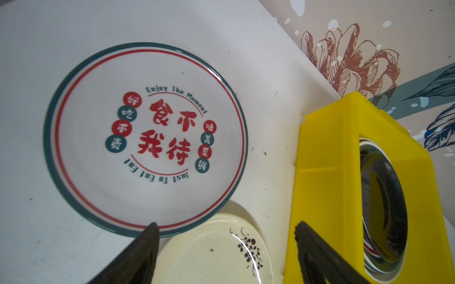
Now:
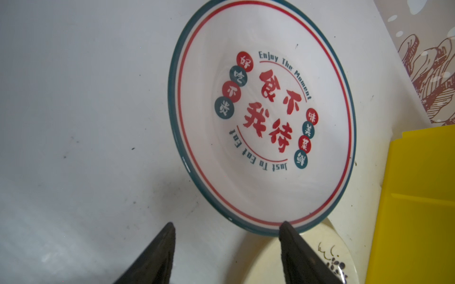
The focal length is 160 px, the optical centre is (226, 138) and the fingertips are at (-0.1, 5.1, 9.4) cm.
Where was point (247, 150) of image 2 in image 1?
[145, 171]
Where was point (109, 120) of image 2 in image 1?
out of view
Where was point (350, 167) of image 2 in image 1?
[244, 161]
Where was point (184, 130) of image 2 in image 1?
[69, 179]
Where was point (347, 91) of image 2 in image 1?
[235, 100]
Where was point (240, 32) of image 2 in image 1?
[123, 77]
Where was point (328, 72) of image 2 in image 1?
[217, 88]
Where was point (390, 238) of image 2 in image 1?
[300, 206]
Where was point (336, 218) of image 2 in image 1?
[250, 203]
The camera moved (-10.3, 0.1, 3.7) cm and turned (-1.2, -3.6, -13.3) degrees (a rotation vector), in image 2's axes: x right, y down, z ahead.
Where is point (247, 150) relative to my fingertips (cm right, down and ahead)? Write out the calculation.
In image 1: (145, 171)
Lens distortion: small
Without the rotation = (145, 171) rotated by (1.2, 3.6, 13.3) degrees = (153, 149)
Parallax in x = 153 - 247 = -94 px
Pixels from centre = 153 - 226 = -73 px
Depth = (focal length × move right - pixels from centre × move ahead) / parallax = (160 × (-10.3) - (-73) × 3.7) / (-94) = (-1648 - (-270.1)) / (-94) = -1377.9 / (-94) = 14.7 cm
Right of the camera = (x - centre x) × depth / focal length = (247 - 226) × 14.7 / 160 = 1.9 cm
Down from the camera = (y - centre y) × depth / focal length = (150 - 138) × 14.7 / 160 = 1.1 cm
Offset = (right, down, depth) - fingertips = (1.9, 1.1, 14.7) - (-0.1, 5.1, 9.4) = (2.0, -4.0, 5.3) cm
Is that point where the fingertips would close? no
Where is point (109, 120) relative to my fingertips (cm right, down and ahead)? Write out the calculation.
In image 1: out of view, so can't triangulate
Estimated depth ≈ 10.7 cm
Right of the camera = (x - centre x) × depth / focal length = (109 - 226) × 10.7 / 160 = -7.8 cm
Down from the camera = (y - centre y) × depth / focal length = (120 - 138) × 10.7 / 160 = -1.2 cm
Offset = (right, down, depth) - fingertips = (-7.8, -1.2, 10.7) - (-0.1, 5.1, 9.4) = (-7.7, -6.3, 1.3) cm
Is that point where the fingertips would close? no
